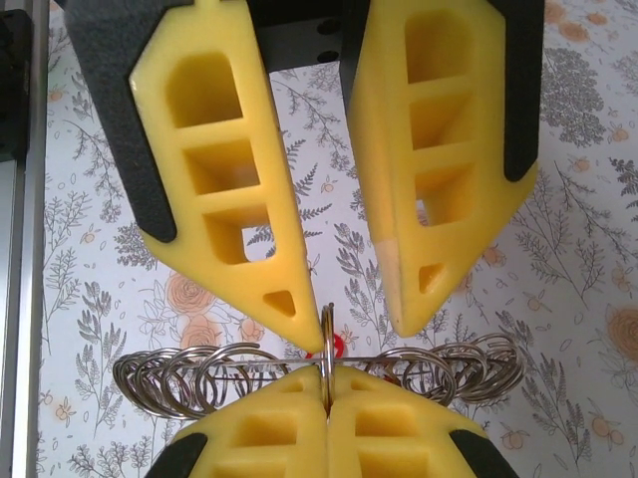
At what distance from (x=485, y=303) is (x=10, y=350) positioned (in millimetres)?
355

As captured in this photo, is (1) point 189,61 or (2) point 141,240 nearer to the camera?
(1) point 189,61

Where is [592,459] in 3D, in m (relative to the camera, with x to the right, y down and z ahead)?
(0.179, 0.146, 0.255)

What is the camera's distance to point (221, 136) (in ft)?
0.21

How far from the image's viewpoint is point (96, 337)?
28.5 cm

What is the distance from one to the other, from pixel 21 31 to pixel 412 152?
51.8 centimetres

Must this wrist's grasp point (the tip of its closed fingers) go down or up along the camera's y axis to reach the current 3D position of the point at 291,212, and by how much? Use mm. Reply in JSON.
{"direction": "up", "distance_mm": 40}

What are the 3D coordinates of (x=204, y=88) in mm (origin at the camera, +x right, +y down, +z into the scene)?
(-20, -26, 67)

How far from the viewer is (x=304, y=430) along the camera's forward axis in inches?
2.52

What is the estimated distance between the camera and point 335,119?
0.37m

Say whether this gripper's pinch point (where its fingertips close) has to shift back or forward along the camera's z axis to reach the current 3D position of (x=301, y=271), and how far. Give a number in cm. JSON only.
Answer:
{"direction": "back", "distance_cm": 2.3}

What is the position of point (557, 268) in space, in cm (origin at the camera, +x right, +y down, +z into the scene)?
(19.0, 2.4, 31.1)

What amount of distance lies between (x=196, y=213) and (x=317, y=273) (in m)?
0.24

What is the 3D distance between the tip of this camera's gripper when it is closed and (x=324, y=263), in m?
0.22

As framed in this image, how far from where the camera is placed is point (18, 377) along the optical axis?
0.27 meters

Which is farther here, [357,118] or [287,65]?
[287,65]

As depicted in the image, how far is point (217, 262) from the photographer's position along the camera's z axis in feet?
0.23

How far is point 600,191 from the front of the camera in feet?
1.12

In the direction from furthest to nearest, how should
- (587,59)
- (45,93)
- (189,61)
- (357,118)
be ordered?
1. (587,59)
2. (45,93)
3. (357,118)
4. (189,61)

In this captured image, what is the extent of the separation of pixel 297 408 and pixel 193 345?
0.771 ft

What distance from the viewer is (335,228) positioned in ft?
1.06

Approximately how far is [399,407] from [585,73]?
0.47 meters

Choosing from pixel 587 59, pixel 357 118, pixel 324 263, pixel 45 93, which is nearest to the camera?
pixel 357 118

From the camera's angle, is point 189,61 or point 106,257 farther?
point 106,257

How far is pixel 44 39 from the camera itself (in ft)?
1.36

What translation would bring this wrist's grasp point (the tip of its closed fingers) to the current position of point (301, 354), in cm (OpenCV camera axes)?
(-1.6, 4.8, 18.8)

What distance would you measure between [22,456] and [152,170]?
29.4 cm
